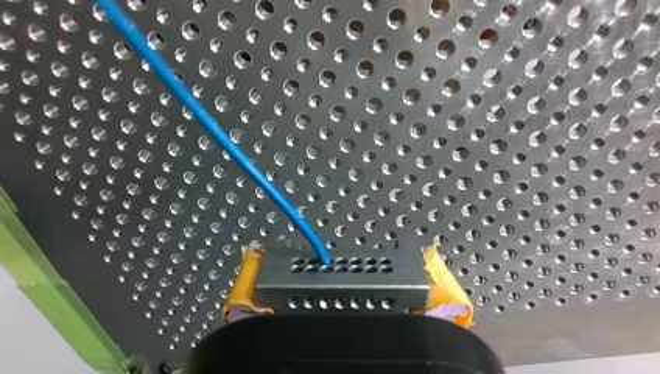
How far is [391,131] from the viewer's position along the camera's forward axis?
25.8 cm

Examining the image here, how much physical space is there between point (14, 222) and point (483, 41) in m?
0.322

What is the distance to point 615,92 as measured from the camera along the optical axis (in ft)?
0.774

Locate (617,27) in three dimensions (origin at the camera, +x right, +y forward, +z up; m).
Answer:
(0.132, 0.217, 0.080)

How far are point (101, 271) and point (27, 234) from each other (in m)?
0.056

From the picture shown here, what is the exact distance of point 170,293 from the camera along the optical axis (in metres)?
0.353

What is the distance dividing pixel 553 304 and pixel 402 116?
17.8 cm

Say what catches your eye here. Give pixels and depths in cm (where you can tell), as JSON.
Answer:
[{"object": "perforated table", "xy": [483, 156], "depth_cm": 26.2}, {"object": "grey perforated connector", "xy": [343, 275], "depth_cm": 11.3}, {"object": "blue cable", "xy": [210, 123]}]

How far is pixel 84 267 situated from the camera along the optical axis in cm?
34.5

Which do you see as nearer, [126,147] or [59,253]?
[126,147]

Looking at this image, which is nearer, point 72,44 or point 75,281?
point 72,44

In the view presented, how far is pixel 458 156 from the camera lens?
0.266 metres

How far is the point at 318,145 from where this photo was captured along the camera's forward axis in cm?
26.7

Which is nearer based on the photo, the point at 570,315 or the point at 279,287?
the point at 279,287

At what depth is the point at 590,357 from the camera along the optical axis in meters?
0.353

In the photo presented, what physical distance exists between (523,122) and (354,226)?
4.59 inches

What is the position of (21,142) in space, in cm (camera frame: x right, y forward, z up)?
(-18.9, 28.5, 3.5)

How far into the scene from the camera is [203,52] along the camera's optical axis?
242mm
